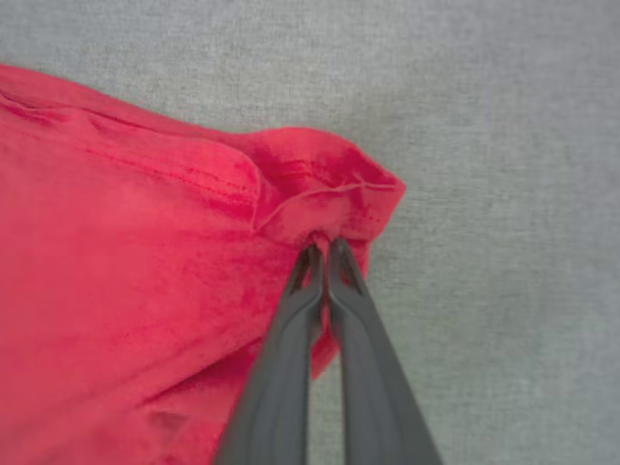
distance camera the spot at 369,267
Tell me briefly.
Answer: The spot at 369,267 has a depth from the camera of 15.1cm.
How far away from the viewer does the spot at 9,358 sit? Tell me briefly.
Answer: The camera is separated from the spot at 9,358 by 14.4cm.
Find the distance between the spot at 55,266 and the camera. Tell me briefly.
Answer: The spot at 55,266 lies at roughly 14.7cm from the camera.
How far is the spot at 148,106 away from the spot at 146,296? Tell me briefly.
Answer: A straight line from the spot at 148,106 to the spot at 146,296 would be 9.1cm long.
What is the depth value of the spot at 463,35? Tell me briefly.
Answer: The distance from the camera to the spot at 463,35 is 16.2cm.
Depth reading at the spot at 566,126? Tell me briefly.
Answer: The z-distance from the camera to the spot at 566,126 is 16.0cm.
